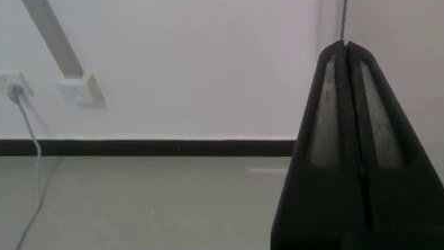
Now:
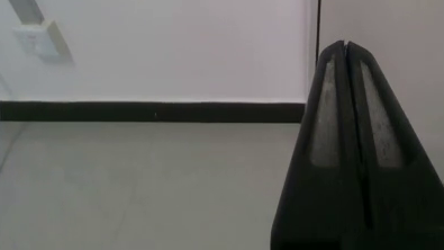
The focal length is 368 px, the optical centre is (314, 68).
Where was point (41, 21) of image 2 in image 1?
[81, 75]
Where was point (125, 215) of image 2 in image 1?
[156, 246]
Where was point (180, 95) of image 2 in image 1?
[202, 133]
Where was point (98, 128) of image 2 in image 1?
[127, 163]
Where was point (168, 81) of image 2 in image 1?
[191, 122]
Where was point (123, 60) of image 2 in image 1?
[152, 105]
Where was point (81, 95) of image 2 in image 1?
[112, 133]
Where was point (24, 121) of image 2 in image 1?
[59, 155]
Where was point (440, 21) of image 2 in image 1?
[436, 107]
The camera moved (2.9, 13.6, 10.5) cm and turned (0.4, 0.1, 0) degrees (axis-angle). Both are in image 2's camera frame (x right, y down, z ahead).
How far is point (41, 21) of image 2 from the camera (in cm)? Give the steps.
Match in image 1: (81, 75)
Lens distortion: small
Corrected for the turn = (81, 75) rotated by (-0.4, -0.1, 0) degrees = (80, 78)
Parallax in y = 78 − 21 = 57 px
Pixels from centre = 78 − 68 = 10 px
Depth = (focal length × move down − pixels from centre × move ahead) ÷ parallax = (368 × 13.6 − 10 × 10.5) ÷ 57 = (5004.8 − 105) ÷ 57 = 4899.8 ÷ 57 = 86.0 cm
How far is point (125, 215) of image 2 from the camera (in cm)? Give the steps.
Match in image 1: (156, 246)
Lens distortion: small
Corrected for the turn = (156, 246) rotated by (-0.4, -0.1, 0) degrees = (155, 249)
Parallax in y = 249 − 215 = 34 px
Pixels from centre = 249 − 68 = 181 px
Depth = (focal length × move down − pixels from centre × move ahead) ÷ parallax = (368 × 13.6 − 181 × 10.5) ÷ 34 = (5004.8 − 1900.5) ÷ 34 = 3104.3 ÷ 34 = 91.3 cm
